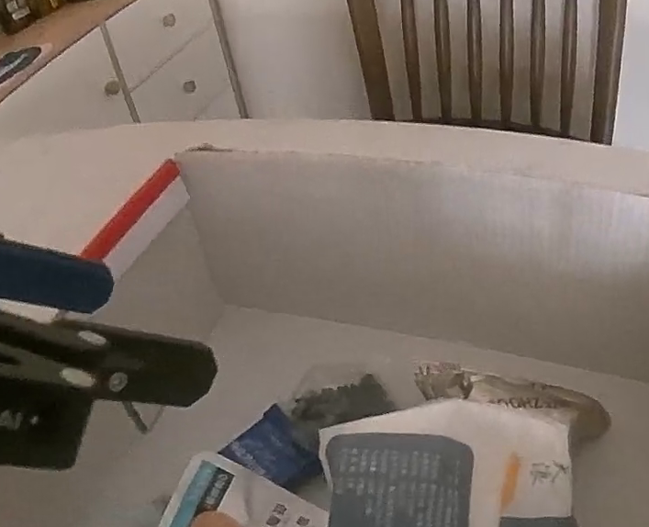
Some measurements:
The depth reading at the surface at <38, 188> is 62.1 cm.
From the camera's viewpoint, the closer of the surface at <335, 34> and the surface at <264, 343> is the surface at <264, 343>.
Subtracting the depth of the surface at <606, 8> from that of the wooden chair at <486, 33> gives 17.1 cm.
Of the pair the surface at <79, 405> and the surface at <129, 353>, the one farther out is the surface at <129, 353>.
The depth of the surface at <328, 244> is 35.3 cm.
